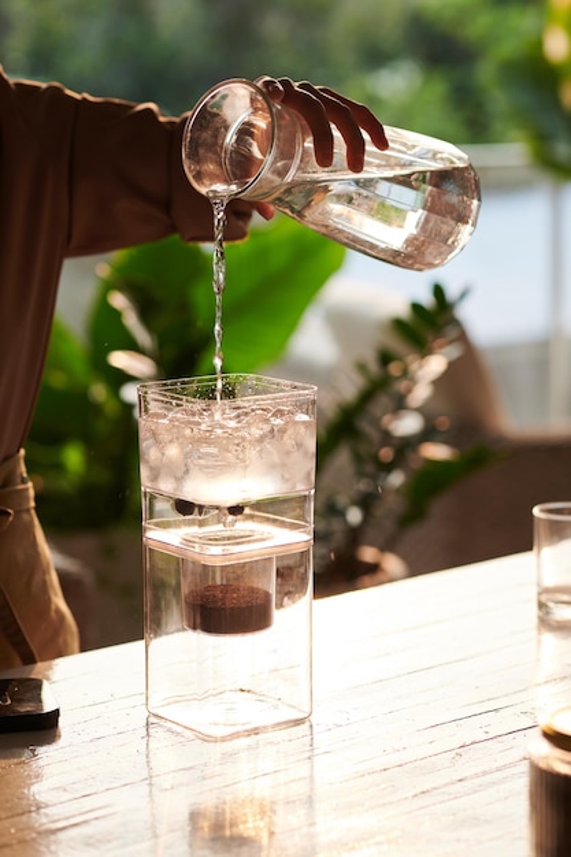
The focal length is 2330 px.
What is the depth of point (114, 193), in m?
1.936
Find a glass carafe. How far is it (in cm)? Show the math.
Location: (333, 197)
Edge pixels: (185, 129), (473, 225)
Size in the image = sqrt((473 - 185)**2 + (225 - 129)**2) = 304 px
Real size ~ 22.0 cm
Depth = focal length * real size / size in the image = 2330 * 22.0 / 304 = 168.6 cm
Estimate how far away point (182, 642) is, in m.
1.558
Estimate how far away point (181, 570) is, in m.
1.545
